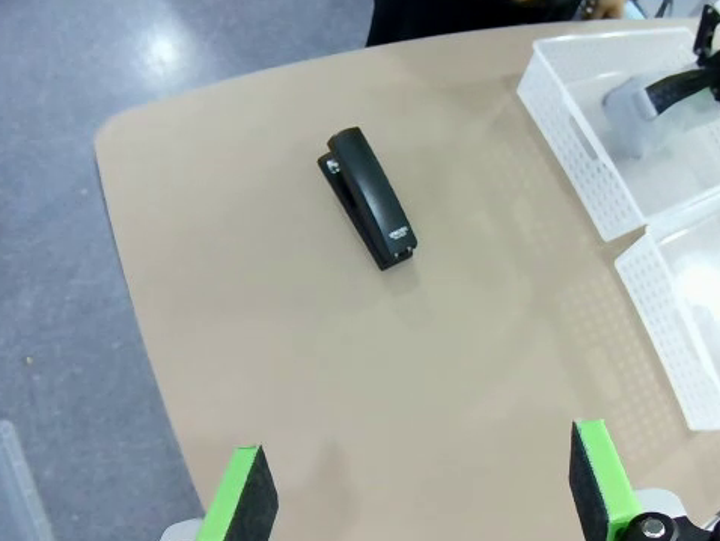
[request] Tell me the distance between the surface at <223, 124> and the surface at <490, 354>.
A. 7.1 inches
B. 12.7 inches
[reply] B.
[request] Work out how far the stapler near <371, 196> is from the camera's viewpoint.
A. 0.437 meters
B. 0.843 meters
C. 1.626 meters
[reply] A.
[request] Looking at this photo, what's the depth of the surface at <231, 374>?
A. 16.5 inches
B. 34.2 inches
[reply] A.
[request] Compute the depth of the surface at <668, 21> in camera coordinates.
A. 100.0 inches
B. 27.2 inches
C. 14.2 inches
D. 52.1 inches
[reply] B.
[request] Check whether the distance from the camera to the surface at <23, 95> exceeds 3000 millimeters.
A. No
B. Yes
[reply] A.
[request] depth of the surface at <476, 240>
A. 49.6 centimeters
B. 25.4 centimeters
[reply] A.
